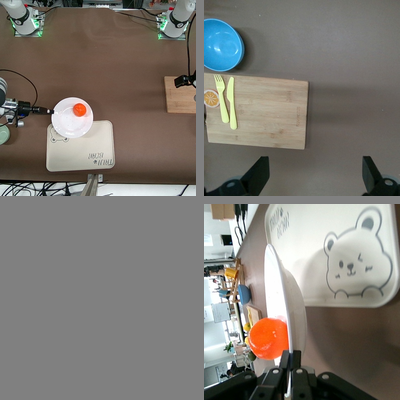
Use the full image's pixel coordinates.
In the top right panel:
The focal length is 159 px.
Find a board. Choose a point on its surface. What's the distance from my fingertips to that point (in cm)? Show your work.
Where the fingertips would meet: at (316, 159), depth ~ 16.4 cm
Board: at (264, 110), depth ~ 50.9 cm
Forward = object depth - fingertip depth = 50.9 - 16.4 = 34.5 cm
Right of the fingertips ~ -18.9 cm
Down from the fingertips ~ -2.7 cm
Total distance = sqrt(forward**2 + right**2 + down**2) = sqrt(34.5**2 + (-18.9)**2 + (-2.7)**2) = 39.4 cm
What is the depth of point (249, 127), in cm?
52.2
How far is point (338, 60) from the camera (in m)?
0.489
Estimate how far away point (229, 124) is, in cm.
51.8
